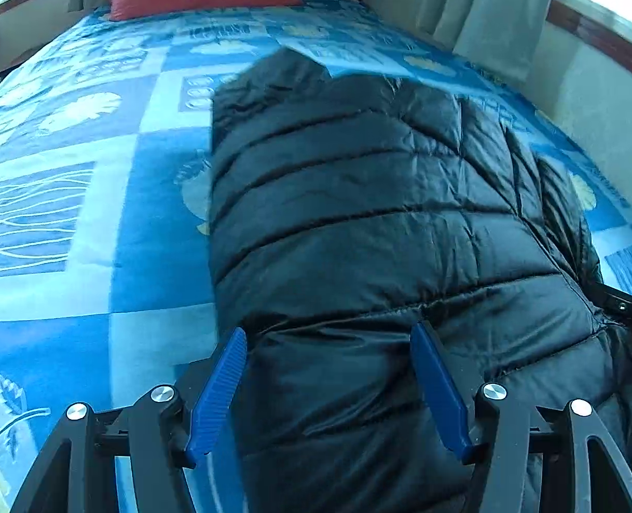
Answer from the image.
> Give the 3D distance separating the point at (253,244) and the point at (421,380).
9.6 cm
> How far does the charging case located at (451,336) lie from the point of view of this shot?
can't see any charging case
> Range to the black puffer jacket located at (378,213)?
14.4 cm
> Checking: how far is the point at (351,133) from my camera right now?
17.6 cm
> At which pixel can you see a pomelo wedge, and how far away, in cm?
pomelo wedge not visible
